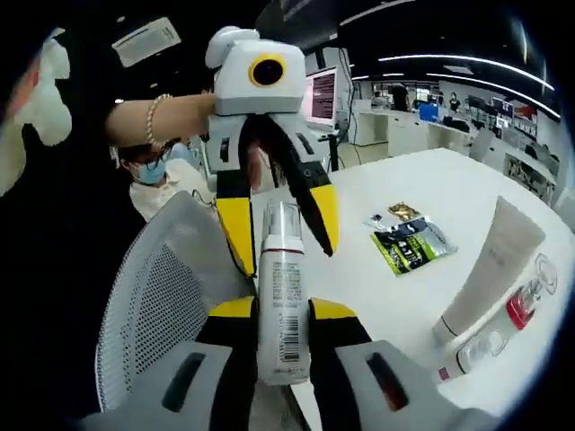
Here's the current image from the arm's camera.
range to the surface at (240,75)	10.9 centimeters
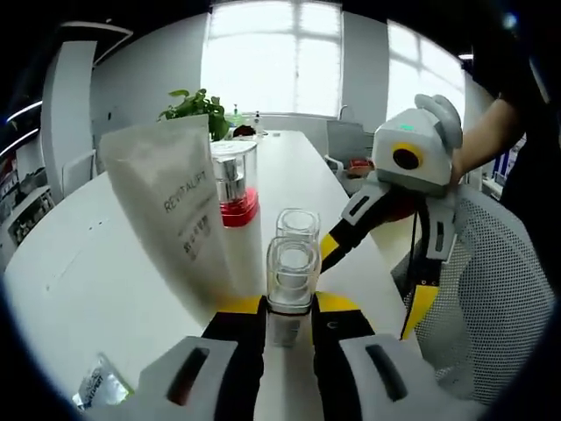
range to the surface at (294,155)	79.2 centimeters
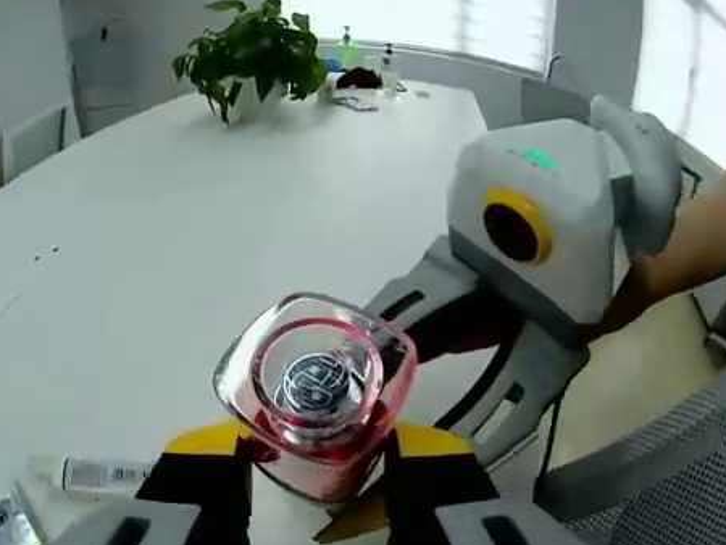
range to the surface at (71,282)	29.4 centimeters
